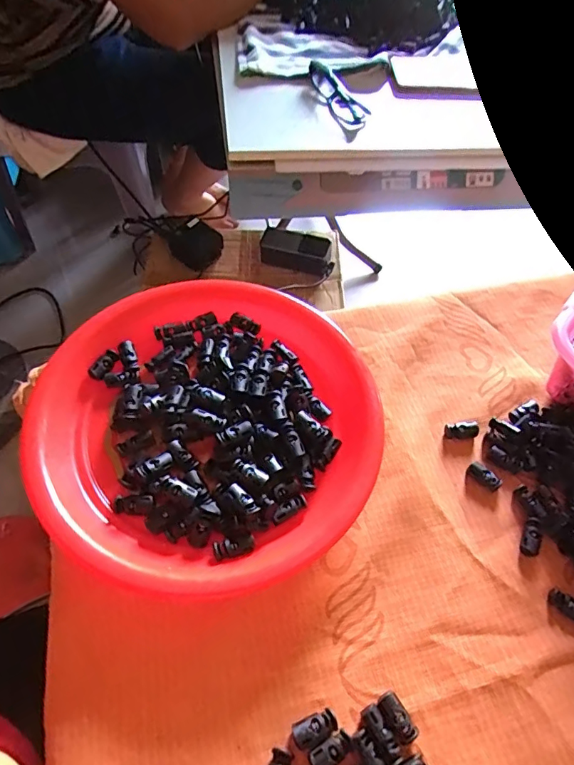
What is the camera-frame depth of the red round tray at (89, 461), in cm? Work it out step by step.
Edge pixels: (20, 438), (385, 438)
Real size across the view ≈ 28.5 cm
Size in pixels = 385 - 20 = 365 px
Focal length ≈ 490 px
Depth = focal length * real size / size in pixels = 490 * 28.5 / 365 = 38.3 cm
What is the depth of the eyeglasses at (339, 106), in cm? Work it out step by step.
Edge pixels: (313, 60), (361, 129)
Real size across the view ≈ 11.2 cm
Size in pixels = sqrt((361 - 313)^2 + (129 - 60)^2) = 84 px
Depth = focal length * real size / size in pixels = 490 * 11.2 / 84 = 65.3 cm
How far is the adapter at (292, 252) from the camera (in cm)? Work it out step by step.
Edge pixels: (259, 246), (334, 264)
Real size across the view ≈ 14.7 cm
Size in pixels = sqrt((334 - 259)^2 + (264 - 246)^2) = 77 px
Depth = focal length * real size / size in pixels = 490 * 14.7 / 77 = 93.5 cm
